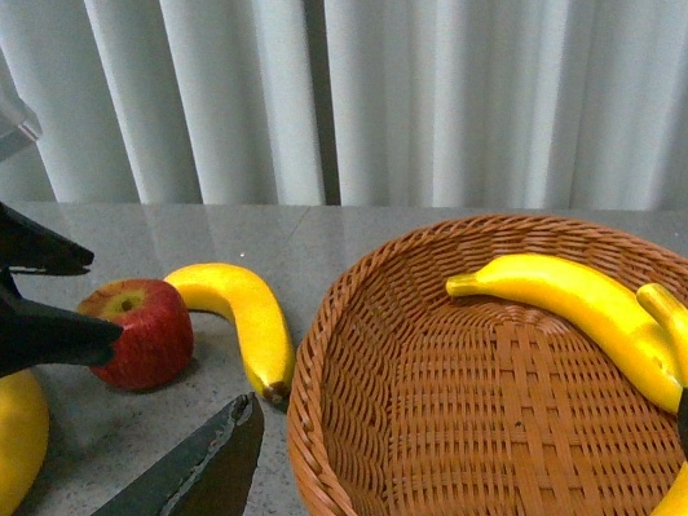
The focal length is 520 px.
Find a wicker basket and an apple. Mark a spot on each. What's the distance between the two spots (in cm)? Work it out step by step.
Wicker basket: pixel (387, 358), depth ≈ 33.8 cm
Apple: pixel (142, 334), depth ≈ 31.4 cm
Gap across the image ≈ 15.0 cm
Depth gap = 33.8 - 31.4 = 2.4 cm
Distance = √(gap across the image² + depth gap²) = √(15.0² + 2.4²) = 15.2 cm
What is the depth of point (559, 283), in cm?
36.7
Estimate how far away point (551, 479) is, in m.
0.260
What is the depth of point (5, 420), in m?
0.262
